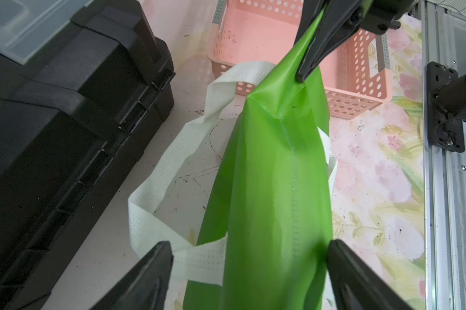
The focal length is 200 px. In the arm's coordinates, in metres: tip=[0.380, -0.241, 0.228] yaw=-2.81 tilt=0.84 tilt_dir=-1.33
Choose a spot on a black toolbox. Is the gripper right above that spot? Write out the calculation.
Black toolbox: pixel (69, 113)
Spot straight below the gripper: (249, 251)
Offset right in the image ≈ -0.133 m
Offset up in the image ≈ 0.086 m
Image right, in the arm's axes = (cos(yaw), sin(yaw)) = (cos(-2.81), sin(-2.81)) = (-0.946, -0.326)
Image up, in the arm's axes = (-sin(yaw), cos(yaw)) = (0.326, -0.946)
Move = offset right × image right + offset up × image up = -0.133 × (-0.946, -0.326) + 0.086 × (0.326, -0.946) = (0.154, -0.038) m
New position = tip + move = (0.380, -0.241) + (0.154, -0.038) = (0.534, -0.279) m
Distance to move = √(0.154² + (-0.038)²) = 0.159 m
Lined up (within 0.02 m)? 0.159 ≥ 0.02, so no
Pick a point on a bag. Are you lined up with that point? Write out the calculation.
Bag: pixel (265, 234)
Spot straight below the gripper: (249, 251)
Offset right in the image ≈ 0.006 m
Offset up in the image ≈ 0.008 m
Image right, in the arm's axes = (cos(yaw), sin(yaw)) = (cos(-2.81), sin(-2.81)) = (-0.946, -0.326)
Image up, in the arm's axes = (-sin(yaw), cos(yaw)) = (0.326, -0.946)
Move = offset right × image right + offset up × image up = 0.006 × (-0.946, -0.326) + 0.008 × (0.326, -0.946) = (-0.003, -0.010) m
New position = tip + move = (0.380, -0.241) + (-0.003, -0.010) = (0.377, -0.251) m
Distance to move = √((-0.003)² + (-0.010)²) = 0.010 m
Lined up (within 0.02 m)? 0.010 < 0.02, so yes
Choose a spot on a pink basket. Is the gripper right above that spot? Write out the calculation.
Pink basket: pixel (254, 29)
Spot straight below the gripper: (249, 251)
Offset right in the image ≈ 0.032 m
Offset up in the image ≈ 0.367 m
Image right, in the arm's axes = (cos(yaw), sin(yaw)) = (cos(-2.81), sin(-2.81)) = (-0.946, -0.326)
Image up, in the arm's axes = (-sin(yaw), cos(yaw)) = (0.326, -0.946)
Move = offset right × image right + offset up × image up = 0.032 × (-0.946, -0.326) + 0.367 × (0.326, -0.946) = (0.089, -0.358) m
New position = tip + move = (0.380, -0.241) + (0.089, -0.358) = (0.469, -0.599) m
Distance to move = √(0.089² + (-0.358)²) = 0.369 m
Lined up (within 0.02 m)? 0.369 ≥ 0.02, so no
